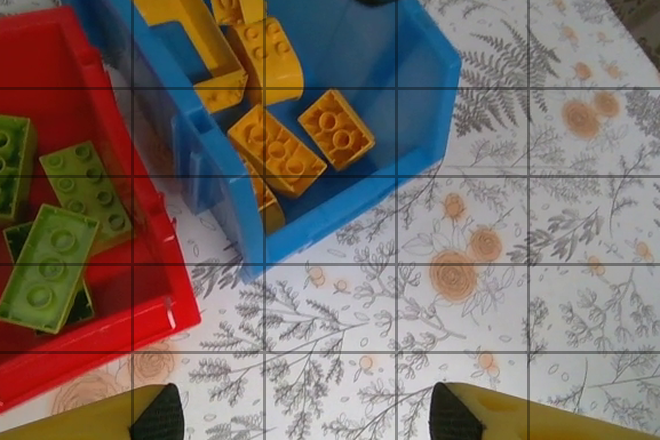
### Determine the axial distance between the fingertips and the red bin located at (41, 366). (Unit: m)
0.101 meters along the approach axis.

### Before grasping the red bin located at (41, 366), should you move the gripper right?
no

